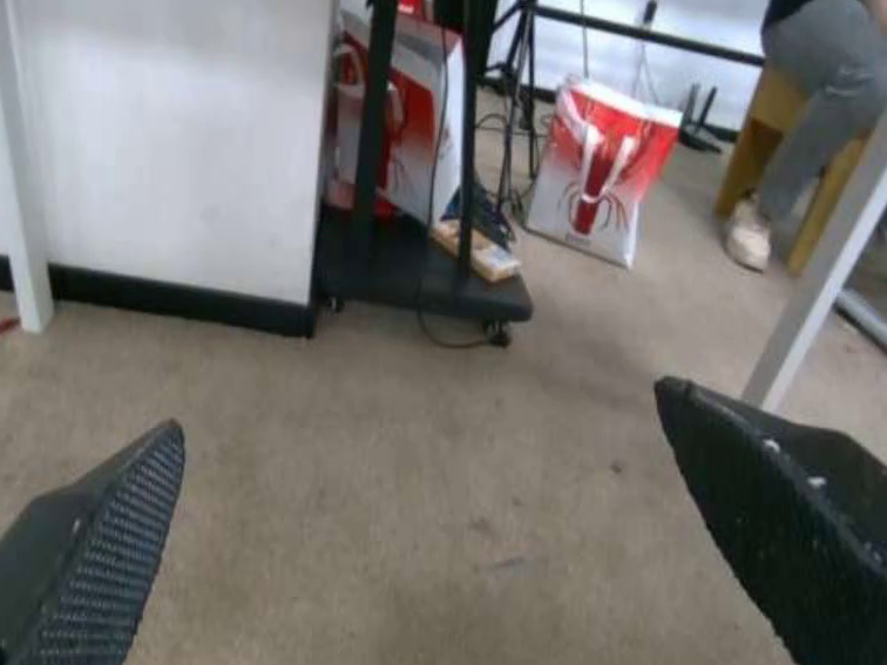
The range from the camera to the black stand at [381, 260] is 1084 millimetres.
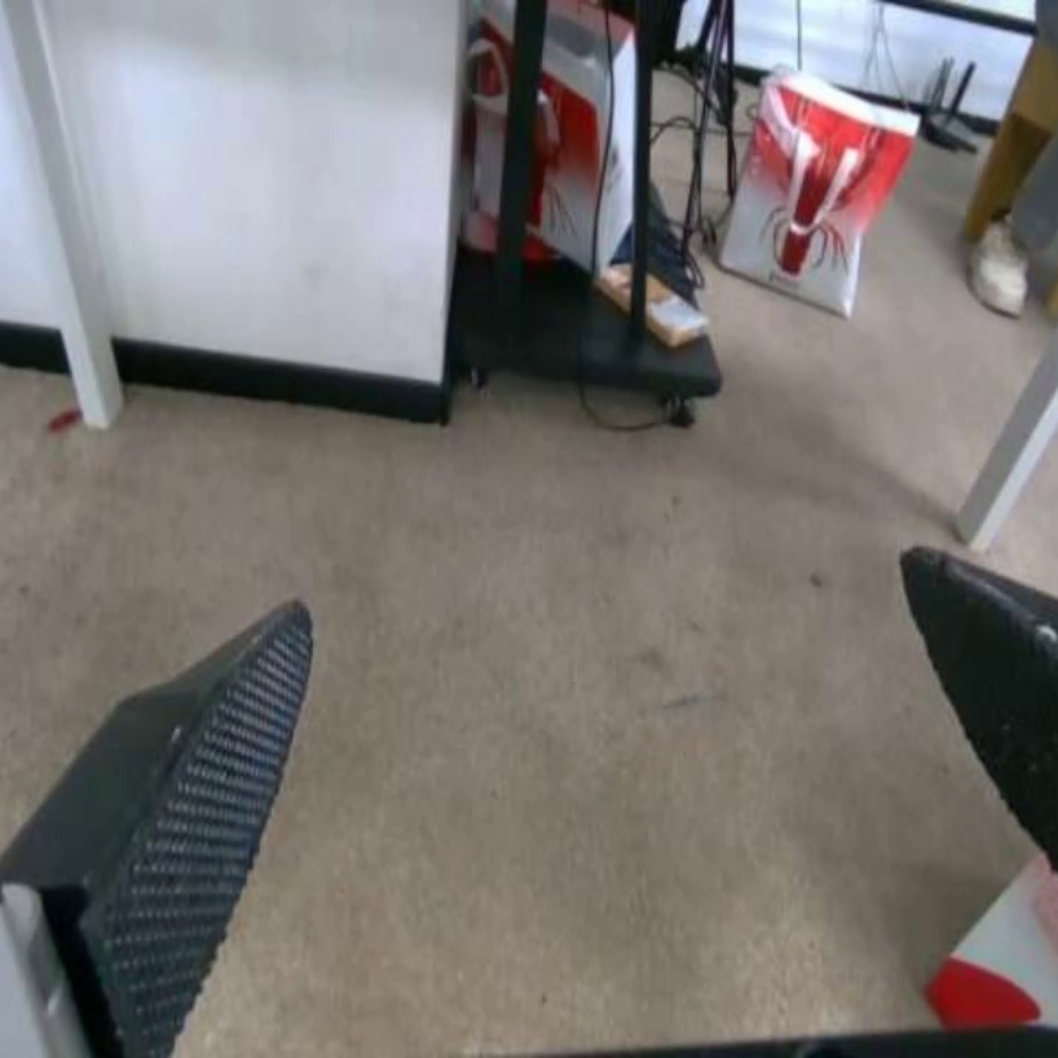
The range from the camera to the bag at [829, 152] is 1351 millimetres.
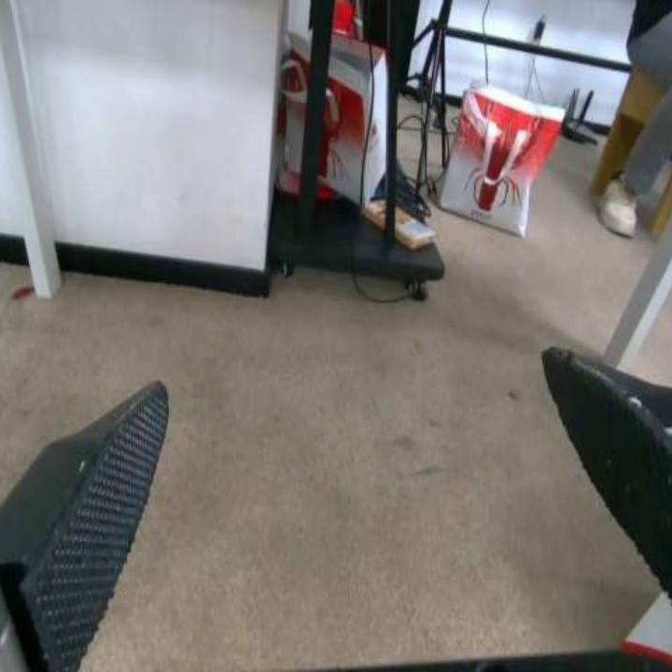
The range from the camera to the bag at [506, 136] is 1364 millimetres.
